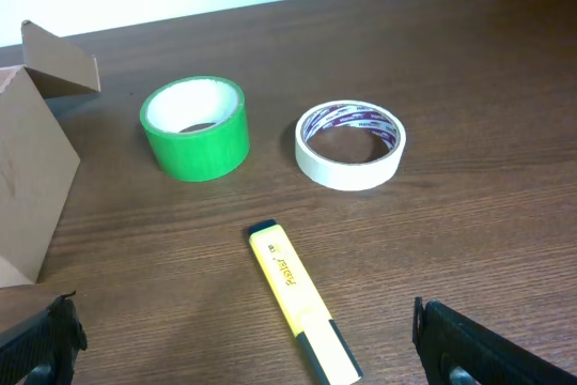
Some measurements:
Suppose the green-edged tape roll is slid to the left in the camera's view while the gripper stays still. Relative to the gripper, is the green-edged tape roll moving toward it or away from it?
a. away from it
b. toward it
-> a
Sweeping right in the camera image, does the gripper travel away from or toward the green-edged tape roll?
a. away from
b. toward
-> a
